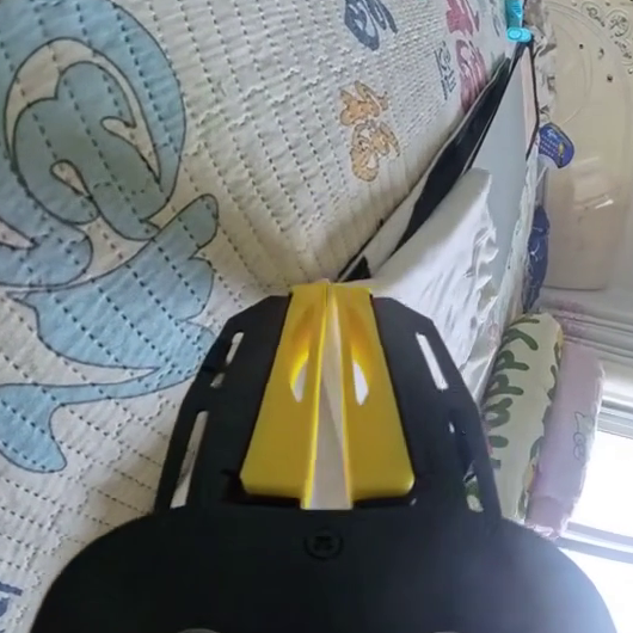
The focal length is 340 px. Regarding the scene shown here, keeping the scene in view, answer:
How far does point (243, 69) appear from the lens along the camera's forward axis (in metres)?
0.114

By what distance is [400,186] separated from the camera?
0.234 metres

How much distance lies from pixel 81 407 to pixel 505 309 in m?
1.012

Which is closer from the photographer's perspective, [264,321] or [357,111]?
[264,321]

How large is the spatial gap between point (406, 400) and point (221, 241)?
0.314 ft

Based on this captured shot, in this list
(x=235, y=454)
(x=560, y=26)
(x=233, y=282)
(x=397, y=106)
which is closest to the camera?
(x=235, y=454)

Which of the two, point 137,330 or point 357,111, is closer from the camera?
point 137,330

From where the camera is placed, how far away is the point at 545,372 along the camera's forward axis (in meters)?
1.071

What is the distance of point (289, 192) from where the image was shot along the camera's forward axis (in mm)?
154

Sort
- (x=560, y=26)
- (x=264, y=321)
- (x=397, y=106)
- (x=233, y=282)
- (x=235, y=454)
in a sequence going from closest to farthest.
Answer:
1. (x=235, y=454)
2. (x=264, y=321)
3. (x=233, y=282)
4. (x=397, y=106)
5. (x=560, y=26)

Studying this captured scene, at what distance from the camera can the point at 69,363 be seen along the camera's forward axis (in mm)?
97

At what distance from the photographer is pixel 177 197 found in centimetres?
11.3

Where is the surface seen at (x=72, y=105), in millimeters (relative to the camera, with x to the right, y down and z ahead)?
(-74, -60, 72)

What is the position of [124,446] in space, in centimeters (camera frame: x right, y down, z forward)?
(-7.8, 5.4, 12.1)

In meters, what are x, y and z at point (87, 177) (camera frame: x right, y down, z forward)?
(-0.072, -0.041, 0.086)

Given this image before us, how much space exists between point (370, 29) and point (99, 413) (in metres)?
0.258

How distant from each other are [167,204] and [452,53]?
0.364 meters

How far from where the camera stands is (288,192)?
0.154 m

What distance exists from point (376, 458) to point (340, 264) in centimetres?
14.5

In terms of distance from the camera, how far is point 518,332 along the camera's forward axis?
1.204 m

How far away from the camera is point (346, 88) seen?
0.540 feet

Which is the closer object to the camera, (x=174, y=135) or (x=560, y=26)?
(x=174, y=135)
